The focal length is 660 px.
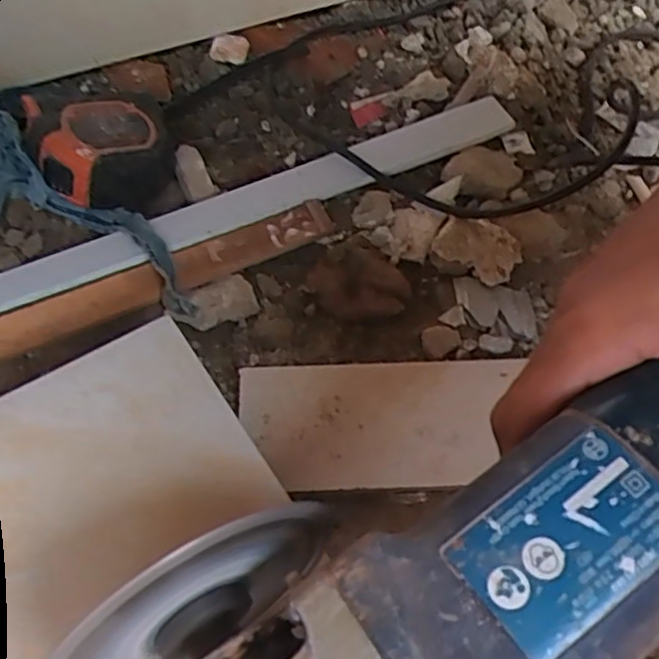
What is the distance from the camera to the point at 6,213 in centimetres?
43.4

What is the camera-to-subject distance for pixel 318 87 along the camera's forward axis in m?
0.53

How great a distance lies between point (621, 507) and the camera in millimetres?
171

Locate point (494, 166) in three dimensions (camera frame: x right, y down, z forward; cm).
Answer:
(12.3, -12.2, 49.2)

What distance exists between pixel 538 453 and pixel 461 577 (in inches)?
1.65

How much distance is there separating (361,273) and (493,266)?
0.09 metres

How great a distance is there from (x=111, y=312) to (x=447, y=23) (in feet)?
1.35

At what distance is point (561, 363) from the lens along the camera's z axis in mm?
202

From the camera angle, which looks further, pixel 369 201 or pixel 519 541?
pixel 369 201

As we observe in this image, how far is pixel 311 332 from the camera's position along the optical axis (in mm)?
415

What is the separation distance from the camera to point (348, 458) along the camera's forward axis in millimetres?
361

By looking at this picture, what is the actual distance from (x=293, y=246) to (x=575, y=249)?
0.664 feet

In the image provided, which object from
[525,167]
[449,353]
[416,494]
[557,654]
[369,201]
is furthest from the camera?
[525,167]

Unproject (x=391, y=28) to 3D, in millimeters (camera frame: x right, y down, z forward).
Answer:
(57, -275, 601)

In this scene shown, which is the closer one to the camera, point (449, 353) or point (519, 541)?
point (519, 541)

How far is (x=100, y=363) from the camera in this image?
0.31 metres

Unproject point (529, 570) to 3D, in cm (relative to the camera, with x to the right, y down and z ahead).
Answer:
(5.1, 6.1, 16.8)

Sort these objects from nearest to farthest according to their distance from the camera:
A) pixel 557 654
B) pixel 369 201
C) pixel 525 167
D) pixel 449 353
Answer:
pixel 557 654 < pixel 449 353 < pixel 369 201 < pixel 525 167

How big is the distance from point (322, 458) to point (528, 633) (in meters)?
0.21

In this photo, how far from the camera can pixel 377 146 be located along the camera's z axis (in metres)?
0.48

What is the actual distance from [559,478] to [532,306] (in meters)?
0.28

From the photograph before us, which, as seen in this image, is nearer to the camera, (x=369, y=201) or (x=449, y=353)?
(x=449, y=353)

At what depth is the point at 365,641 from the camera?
0.512 ft
